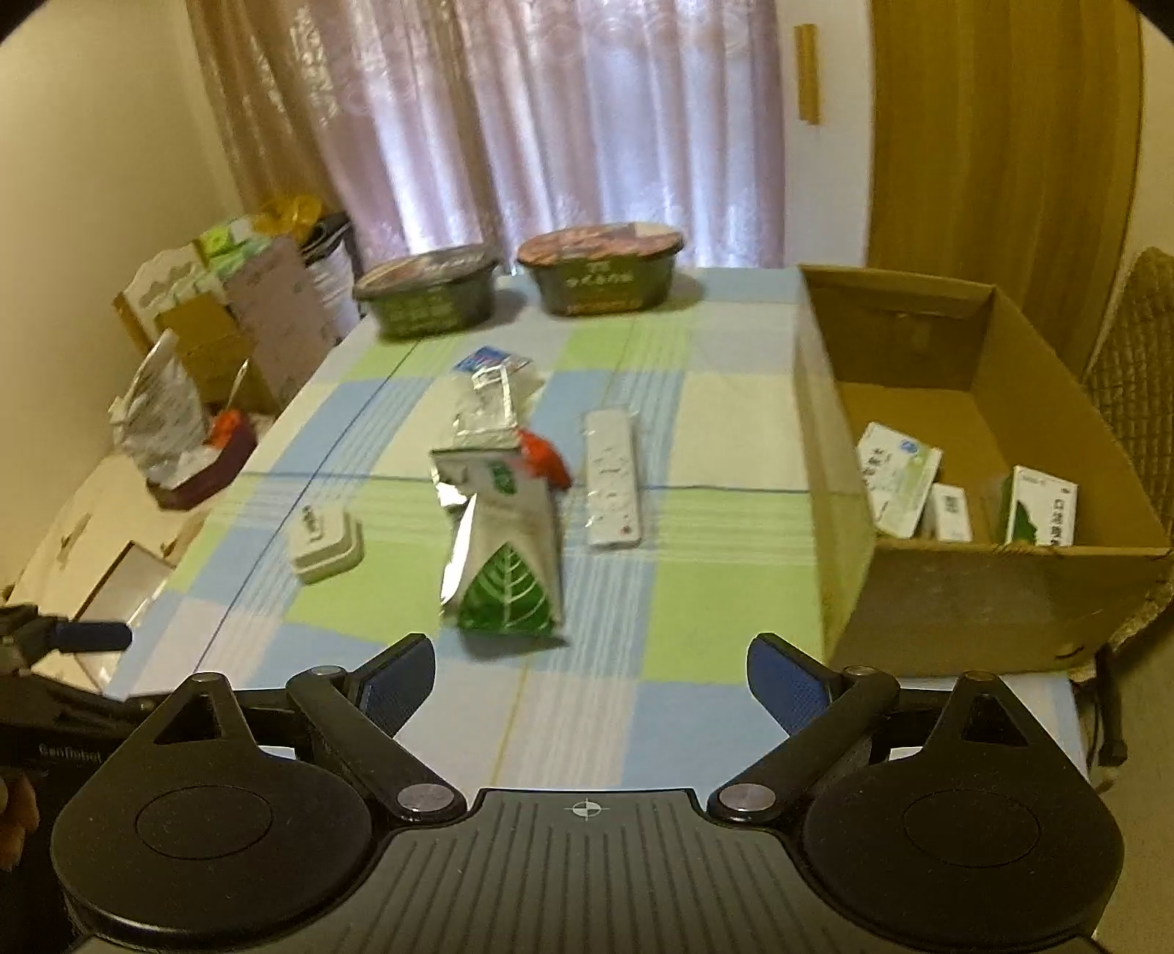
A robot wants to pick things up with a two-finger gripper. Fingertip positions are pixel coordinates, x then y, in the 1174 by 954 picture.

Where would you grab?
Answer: [[576, 480], [648, 473]]

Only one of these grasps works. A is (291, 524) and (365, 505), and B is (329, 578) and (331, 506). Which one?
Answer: B

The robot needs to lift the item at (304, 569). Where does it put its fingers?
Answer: [[286, 557], [365, 527]]

